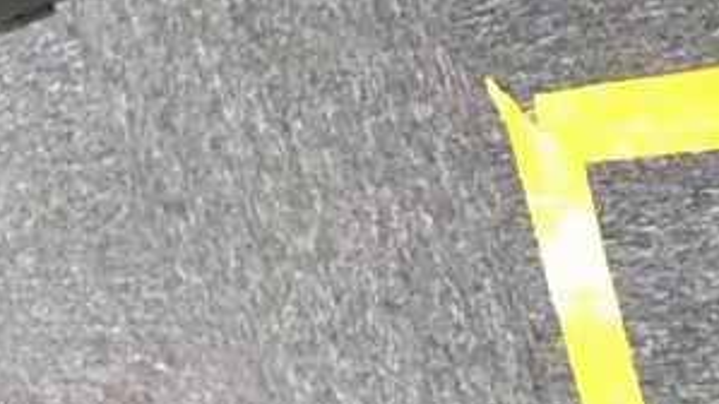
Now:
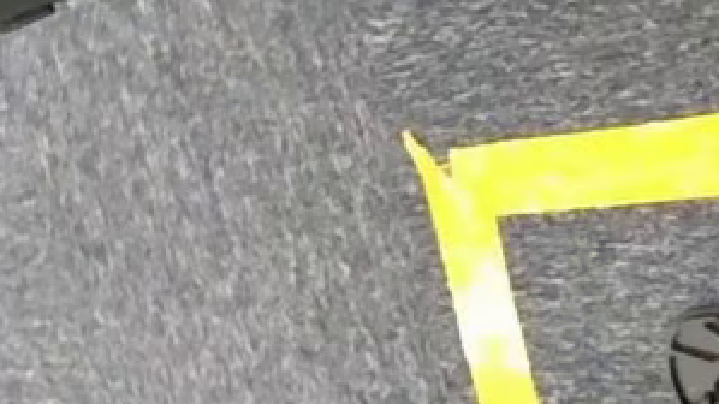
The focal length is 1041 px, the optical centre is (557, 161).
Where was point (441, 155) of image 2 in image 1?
[526, 101]
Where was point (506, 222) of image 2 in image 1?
[595, 169]
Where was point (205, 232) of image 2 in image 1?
[285, 185]
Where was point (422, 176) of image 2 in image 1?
[506, 124]
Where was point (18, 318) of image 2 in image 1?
[102, 275]
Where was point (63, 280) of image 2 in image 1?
[145, 236]
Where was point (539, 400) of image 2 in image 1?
[632, 351]
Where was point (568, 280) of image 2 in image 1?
[661, 227]
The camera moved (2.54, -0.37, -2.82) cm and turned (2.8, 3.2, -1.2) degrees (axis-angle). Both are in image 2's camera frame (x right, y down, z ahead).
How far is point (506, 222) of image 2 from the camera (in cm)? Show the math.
In image 1: (595, 169)
Lens distortion: small
With the camera's turn undone = (595, 169) rotated by (-2.8, -3.2, 1.2) degrees = (536, 220)
Shift in x = 536 - 506 = 30 px
Pixels from centre = 536 - 557 = -21 px
Depth = (focal length * move right - pixels from centre * move ahead) / shift = (1041 * 2.54 - (-21) * (-2.82)) / 30 = (2644.14 - 59.22) / 30 = 2584.92 / 30 = 86.2 cm
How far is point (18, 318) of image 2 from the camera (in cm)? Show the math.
In image 1: (102, 275)
Lens distortion: small
With the camera's turn undone = (102, 275) rotated by (-2.8, -3.2, 1.2) degrees = (25, 320)
Shift in x = 25 - 18 = 7 px, too small to triangulate
Depth: about 121.0 cm
